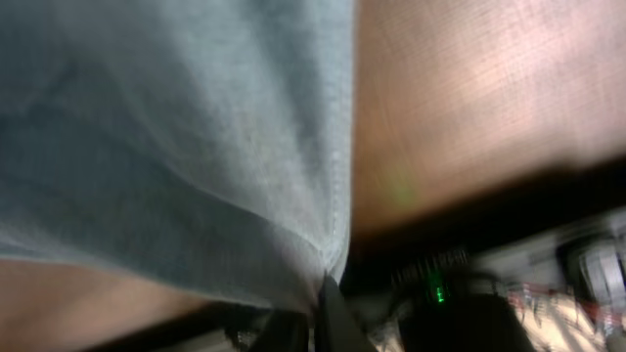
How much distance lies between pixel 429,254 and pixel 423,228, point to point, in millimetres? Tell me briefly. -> Close to 16 millimetres.
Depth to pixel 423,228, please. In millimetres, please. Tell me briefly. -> Roughly 187 millimetres from the viewpoint.
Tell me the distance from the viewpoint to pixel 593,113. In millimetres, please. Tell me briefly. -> About 141 millimetres from the camera.
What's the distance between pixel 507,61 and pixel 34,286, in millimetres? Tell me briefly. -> That's roughly 292 millimetres.
